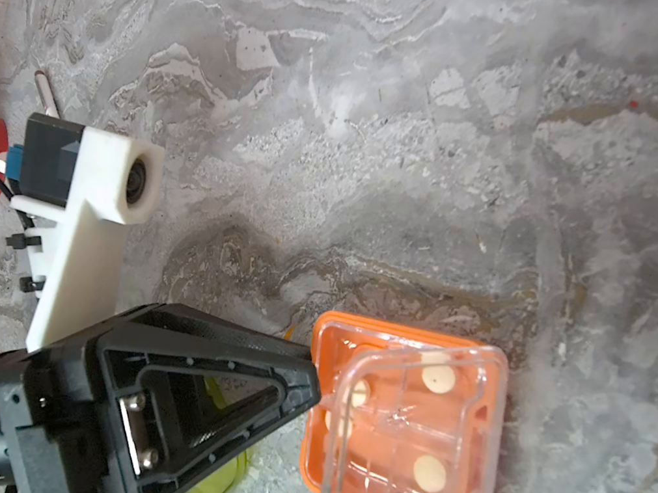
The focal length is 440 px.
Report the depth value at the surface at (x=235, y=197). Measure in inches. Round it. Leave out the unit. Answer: 9
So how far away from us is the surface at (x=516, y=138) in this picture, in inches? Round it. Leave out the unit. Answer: 6
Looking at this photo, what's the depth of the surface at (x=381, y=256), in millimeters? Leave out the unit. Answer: 177
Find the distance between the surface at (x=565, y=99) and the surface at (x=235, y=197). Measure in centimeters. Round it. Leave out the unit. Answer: 15
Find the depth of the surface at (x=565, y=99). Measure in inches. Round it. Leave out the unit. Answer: 6
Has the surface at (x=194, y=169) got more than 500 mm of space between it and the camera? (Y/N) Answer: N.
